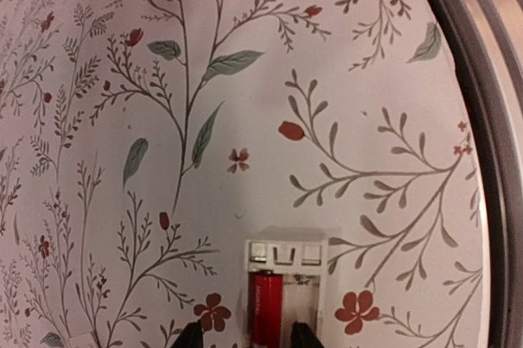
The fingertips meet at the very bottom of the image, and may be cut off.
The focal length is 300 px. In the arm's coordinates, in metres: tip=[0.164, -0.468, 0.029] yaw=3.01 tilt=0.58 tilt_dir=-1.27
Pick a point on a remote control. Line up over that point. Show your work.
Remote control: at (285, 257)
Spot straight below the gripper: (261, 313)
Gap right in the picture ≈ 0.009 m
Gap up in the picture ≈ 0.023 m
Picture right, in the arm's axes = (cos(yaw), sin(yaw)) = (cos(3.01), sin(3.01)) = (-0.991, 0.131)
Picture up, in the arm's axes = (-sin(yaw), cos(yaw)) = (-0.131, -0.991)
Move = gap right × picture right + gap up × picture up = 0.009 × (-0.991, 0.131) + 0.023 × (-0.131, -0.991) = (-0.012, -0.022) m
Target = tip + move = (0.164, -0.468) + (-0.012, -0.022) = (0.152, -0.490) m
Length of the move = √((-0.012)² + (-0.022)²) = 0.025 m
Lined up already (within 0.02 m)? 0.025 ≥ 0.02, so no
